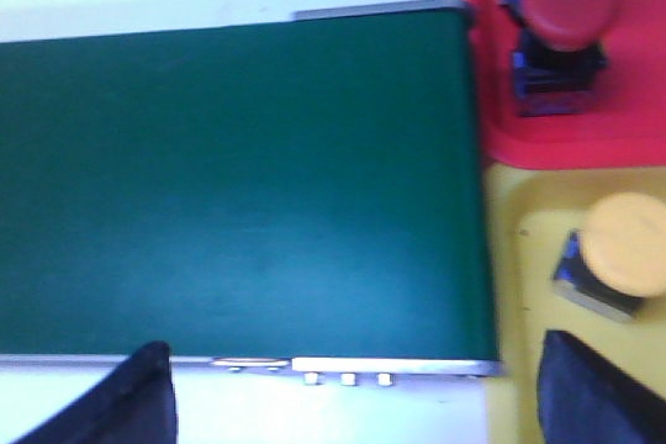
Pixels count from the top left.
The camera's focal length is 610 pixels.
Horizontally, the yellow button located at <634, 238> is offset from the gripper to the right.
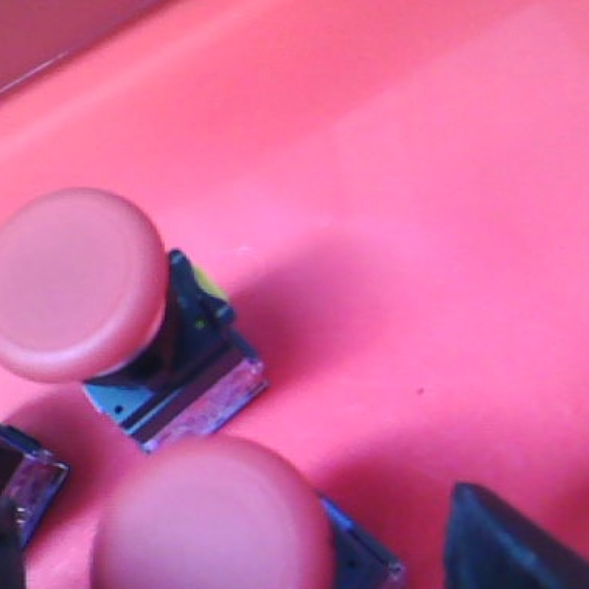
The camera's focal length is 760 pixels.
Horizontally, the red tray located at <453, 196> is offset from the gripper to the right.
